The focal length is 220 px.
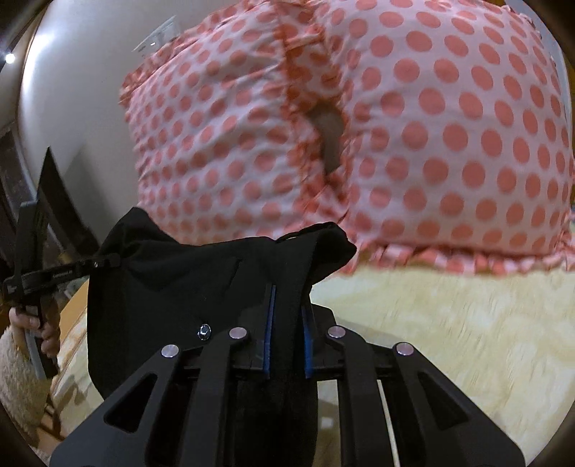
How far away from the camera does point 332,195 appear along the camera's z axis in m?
0.333

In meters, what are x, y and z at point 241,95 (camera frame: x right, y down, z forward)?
(-0.065, -0.198, 0.267)

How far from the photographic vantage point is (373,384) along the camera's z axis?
1.98 inches

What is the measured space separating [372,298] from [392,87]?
226mm

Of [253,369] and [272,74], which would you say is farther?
[272,74]

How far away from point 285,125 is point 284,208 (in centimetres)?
11.7

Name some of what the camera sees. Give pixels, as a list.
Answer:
- pants (173,287)
- small metal button (204,331)

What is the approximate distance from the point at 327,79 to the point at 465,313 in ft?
1.119

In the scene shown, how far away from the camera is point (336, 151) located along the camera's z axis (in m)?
0.337

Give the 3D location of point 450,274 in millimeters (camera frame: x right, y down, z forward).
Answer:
(192, 46, 209)

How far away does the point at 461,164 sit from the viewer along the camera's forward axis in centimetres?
16.5

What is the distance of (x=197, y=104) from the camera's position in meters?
0.289

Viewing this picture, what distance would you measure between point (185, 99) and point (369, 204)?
0.328m

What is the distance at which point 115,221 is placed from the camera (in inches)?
31.04

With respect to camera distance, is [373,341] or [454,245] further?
[454,245]

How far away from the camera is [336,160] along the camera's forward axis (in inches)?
13.31

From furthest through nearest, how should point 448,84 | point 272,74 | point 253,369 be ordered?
point 272,74, point 448,84, point 253,369

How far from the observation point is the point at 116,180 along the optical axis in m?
0.626
